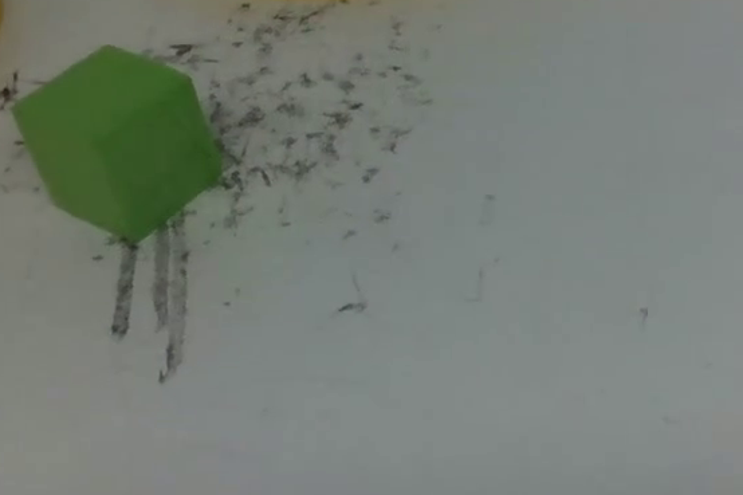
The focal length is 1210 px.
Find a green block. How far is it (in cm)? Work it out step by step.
Position in the image: (121, 144)
Opposite edges: (73, 66), (171, 215)
Span in the image = sqrt((171 - 73)^2 + (215 - 66)^2) = 178 px
True span ≈ 4.7 cm
Depth = focal length * true span / span in the image = 1210 * 4.7 / 178 = 31.9 cm
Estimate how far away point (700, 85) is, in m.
0.354
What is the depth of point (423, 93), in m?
0.365
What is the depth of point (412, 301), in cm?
30.1
